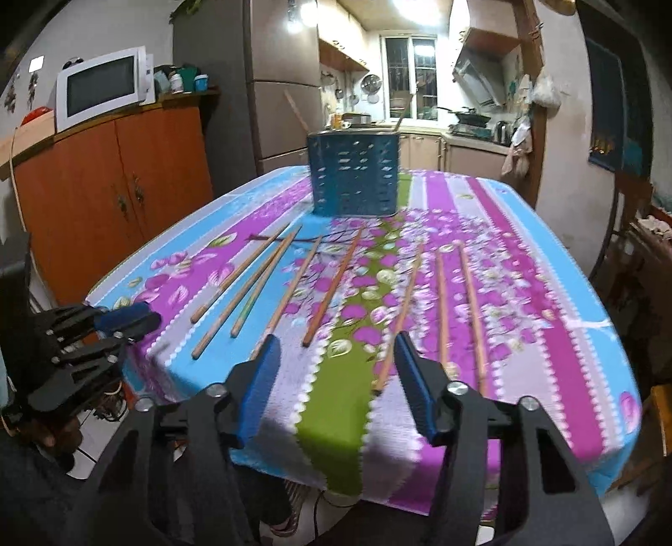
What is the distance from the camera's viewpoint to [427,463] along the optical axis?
0.12 m

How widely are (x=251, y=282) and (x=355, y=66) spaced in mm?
3405

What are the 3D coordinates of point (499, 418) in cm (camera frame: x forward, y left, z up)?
(6.4, -5.4, -4.7)

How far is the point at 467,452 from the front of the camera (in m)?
0.05

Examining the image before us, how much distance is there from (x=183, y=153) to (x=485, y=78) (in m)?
2.31

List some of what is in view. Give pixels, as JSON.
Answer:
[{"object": "orange cabinet", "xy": [118, 177]}, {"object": "white microwave", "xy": [101, 88]}]

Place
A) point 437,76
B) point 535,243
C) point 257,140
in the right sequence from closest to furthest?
point 535,243
point 257,140
point 437,76

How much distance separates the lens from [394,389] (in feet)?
0.56

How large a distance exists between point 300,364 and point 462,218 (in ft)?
1.21

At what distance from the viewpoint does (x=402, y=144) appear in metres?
2.82

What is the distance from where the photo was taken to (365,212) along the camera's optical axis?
1.360 feet

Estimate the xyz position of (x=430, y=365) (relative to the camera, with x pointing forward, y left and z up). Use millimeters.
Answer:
(92, -36, -34)

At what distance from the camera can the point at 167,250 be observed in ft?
1.26

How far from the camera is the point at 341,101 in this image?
287.2cm

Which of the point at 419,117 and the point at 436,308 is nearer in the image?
the point at 436,308

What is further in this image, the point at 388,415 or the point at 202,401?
the point at 388,415

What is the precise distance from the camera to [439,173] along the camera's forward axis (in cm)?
69.8

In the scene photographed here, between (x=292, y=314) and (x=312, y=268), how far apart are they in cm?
7.9
